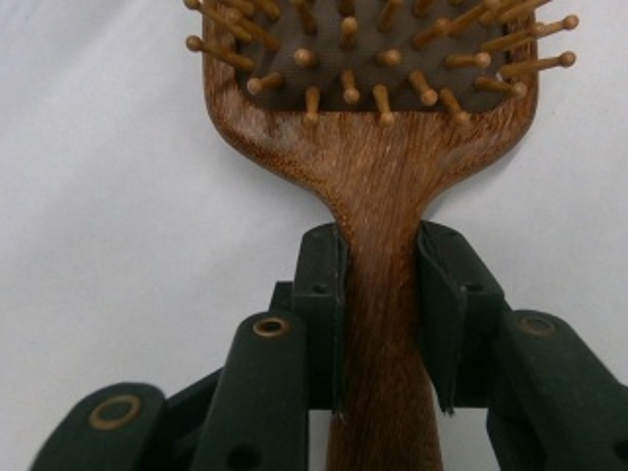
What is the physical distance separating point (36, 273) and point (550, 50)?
15.4 cm

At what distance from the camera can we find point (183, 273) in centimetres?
11.6

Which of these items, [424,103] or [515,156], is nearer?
[424,103]

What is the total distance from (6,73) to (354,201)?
0.116m

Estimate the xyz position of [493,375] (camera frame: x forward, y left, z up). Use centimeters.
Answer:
(7.0, -3.0, -2.4)

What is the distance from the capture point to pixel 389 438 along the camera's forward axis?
79 millimetres

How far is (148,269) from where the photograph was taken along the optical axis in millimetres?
117

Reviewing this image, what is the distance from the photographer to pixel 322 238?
9.0 cm

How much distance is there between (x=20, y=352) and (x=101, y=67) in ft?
0.271

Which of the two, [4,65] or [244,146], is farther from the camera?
[4,65]

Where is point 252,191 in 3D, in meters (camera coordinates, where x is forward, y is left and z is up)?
(0.117, 0.017, 0.012)

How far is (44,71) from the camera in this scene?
0.129m

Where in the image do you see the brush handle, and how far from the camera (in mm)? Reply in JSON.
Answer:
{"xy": [381, 324], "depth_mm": 82}

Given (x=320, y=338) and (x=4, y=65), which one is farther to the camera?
(x=4, y=65)

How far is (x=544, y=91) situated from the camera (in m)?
0.112

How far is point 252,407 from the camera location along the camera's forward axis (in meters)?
0.053

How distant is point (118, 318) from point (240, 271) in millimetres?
35

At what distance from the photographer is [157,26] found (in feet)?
0.416
